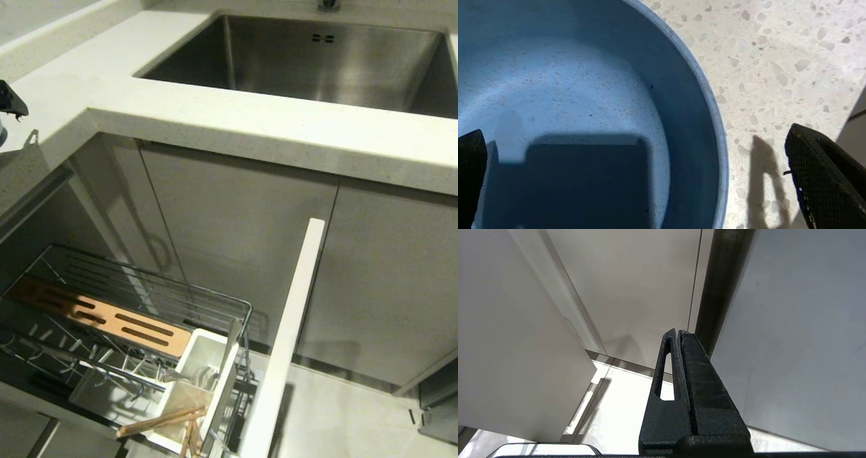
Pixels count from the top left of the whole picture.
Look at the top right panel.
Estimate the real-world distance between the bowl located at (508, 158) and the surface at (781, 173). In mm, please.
Approximately 107 mm.

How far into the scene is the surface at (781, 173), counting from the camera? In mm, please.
Approximately 154 mm.

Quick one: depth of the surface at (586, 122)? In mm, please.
Approximately 154 mm.

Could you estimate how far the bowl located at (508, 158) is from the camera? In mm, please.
Approximately 151 mm.

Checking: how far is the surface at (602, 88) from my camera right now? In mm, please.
Approximately 155 mm.

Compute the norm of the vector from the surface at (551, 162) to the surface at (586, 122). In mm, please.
Approximately 21 mm.

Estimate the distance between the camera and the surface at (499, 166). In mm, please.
Approximately 150 mm.

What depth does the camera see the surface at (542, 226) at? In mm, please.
Approximately 145 mm.

